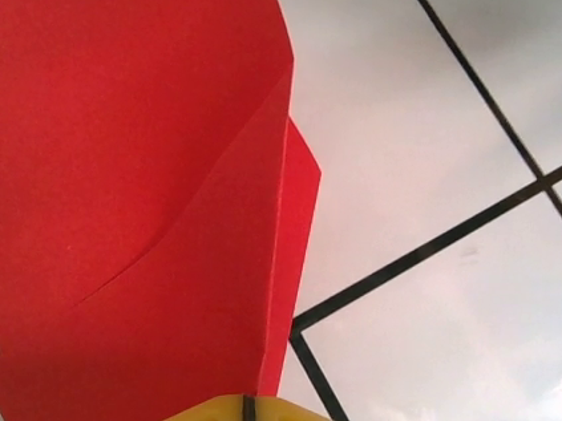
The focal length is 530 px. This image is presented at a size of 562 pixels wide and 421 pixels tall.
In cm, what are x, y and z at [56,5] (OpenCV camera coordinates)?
(-6.3, -5.7, 14.4)

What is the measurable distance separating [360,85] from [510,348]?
0.089 m

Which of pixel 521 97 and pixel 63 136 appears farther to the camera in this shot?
pixel 521 97

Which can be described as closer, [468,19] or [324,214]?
[324,214]

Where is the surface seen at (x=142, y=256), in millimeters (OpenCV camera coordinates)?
(-34, 12, 128)

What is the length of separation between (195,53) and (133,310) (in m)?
0.076

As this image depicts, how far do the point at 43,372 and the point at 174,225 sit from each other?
1.83 inches

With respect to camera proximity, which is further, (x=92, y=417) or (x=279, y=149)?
(x=279, y=149)

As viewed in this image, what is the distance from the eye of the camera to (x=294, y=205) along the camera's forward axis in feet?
0.478

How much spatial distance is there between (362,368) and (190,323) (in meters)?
0.046

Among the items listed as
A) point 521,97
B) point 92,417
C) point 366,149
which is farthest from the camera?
point 521,97

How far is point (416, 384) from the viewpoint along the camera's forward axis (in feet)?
0.456

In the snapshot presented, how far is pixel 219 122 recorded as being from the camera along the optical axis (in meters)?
0.147

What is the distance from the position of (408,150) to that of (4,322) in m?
0.121

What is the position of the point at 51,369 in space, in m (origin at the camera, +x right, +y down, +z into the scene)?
(-0.052, 0.036, 0.113)

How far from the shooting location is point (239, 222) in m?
0.137

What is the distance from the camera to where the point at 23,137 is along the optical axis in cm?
13.0

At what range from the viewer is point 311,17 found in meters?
0.170

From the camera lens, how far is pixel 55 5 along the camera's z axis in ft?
0.473

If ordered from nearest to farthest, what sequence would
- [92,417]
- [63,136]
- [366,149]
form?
[92,417] < [63,136] < [366,149]

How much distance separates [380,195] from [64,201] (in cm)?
8.7

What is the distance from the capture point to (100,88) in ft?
0.460

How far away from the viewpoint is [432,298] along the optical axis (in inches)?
5.87
